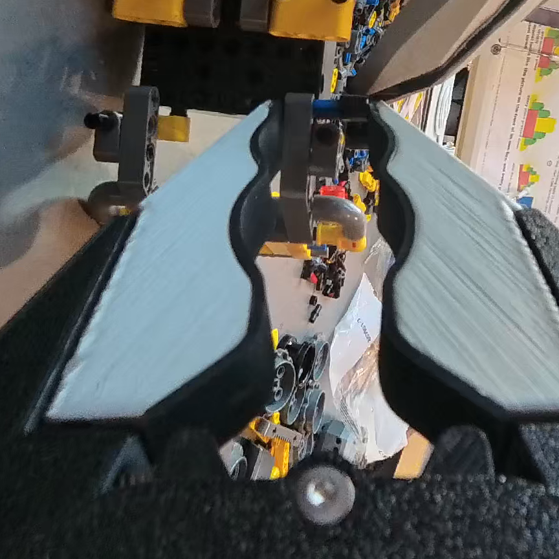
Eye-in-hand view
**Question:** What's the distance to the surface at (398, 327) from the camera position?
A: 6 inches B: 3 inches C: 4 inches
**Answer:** B

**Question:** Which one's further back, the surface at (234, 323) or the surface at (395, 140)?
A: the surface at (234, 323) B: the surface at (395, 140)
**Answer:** B

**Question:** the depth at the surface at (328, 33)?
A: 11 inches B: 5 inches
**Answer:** B

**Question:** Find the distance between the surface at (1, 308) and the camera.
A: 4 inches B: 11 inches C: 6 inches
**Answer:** C

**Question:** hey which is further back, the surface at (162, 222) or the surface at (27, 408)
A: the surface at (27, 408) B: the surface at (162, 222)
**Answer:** B

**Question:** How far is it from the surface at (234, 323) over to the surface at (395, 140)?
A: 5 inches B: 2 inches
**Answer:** B

